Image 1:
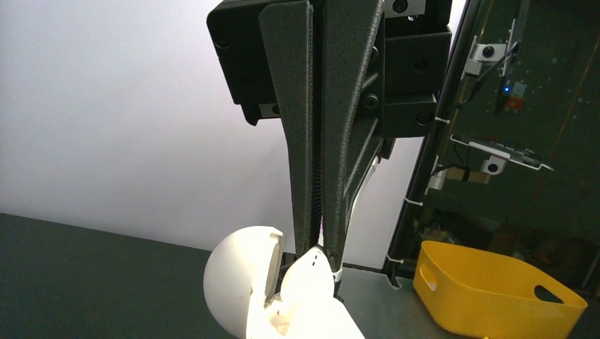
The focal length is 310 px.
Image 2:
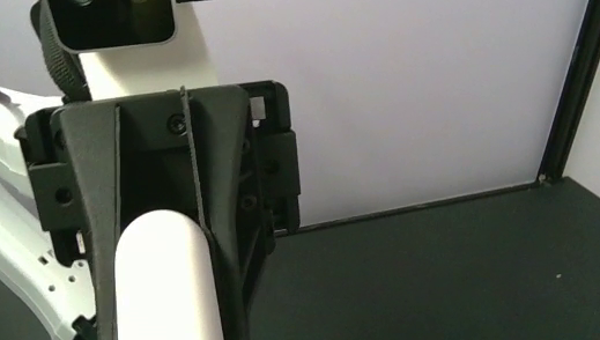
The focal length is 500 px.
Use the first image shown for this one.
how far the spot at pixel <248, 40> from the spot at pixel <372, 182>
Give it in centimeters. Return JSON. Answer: {"estimate_cm": 65.8}
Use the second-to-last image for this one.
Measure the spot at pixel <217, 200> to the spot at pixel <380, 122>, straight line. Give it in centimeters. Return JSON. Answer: {"estimate_cm": 64.7}
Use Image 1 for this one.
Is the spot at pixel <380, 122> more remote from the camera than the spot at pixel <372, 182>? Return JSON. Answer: {"estimate": false}
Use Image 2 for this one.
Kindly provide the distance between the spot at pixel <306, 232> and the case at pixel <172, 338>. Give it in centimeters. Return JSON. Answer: {"estimate_cm": 66.1}
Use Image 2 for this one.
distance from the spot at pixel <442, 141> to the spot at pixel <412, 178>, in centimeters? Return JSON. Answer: {"estimate_cm": 7.9}
